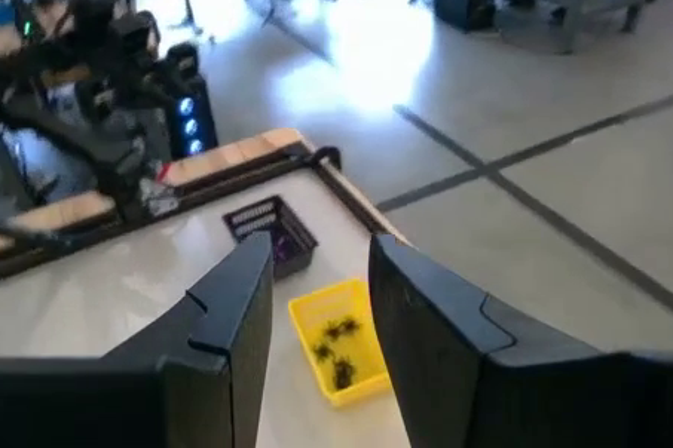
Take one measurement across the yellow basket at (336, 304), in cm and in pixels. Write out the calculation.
Physical size ≈ 15.2 cm
Opposite edges: (324, 288), (363, 398)
Apparent size = √((363 - 324)² + (398 - 288)²) = 117 px
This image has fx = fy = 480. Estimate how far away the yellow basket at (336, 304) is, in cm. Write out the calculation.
Distance = focal length · physical size / apparent size = 480 · 15.2 / 117 = 62.4 cm
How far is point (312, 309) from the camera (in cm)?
68.3
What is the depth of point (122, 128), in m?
0.70
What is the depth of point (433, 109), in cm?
300.4
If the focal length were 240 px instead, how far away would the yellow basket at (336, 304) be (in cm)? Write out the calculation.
Distance = focal length · physical size / apparent size = 240 · 15.2 / 117 = 31.2 cm
